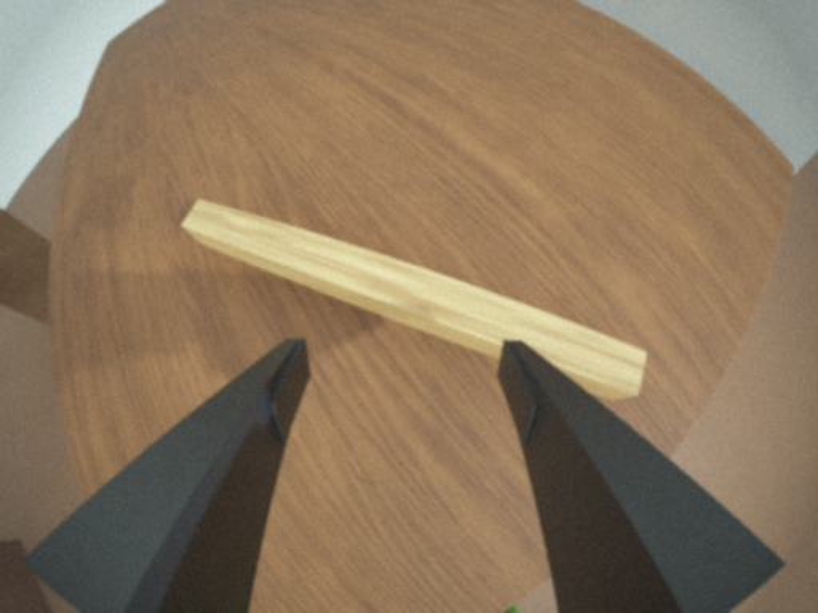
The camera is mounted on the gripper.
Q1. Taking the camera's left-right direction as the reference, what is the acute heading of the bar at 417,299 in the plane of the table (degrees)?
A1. 23

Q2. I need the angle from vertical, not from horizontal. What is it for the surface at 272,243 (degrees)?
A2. 90

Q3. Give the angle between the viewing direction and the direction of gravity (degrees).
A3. 20

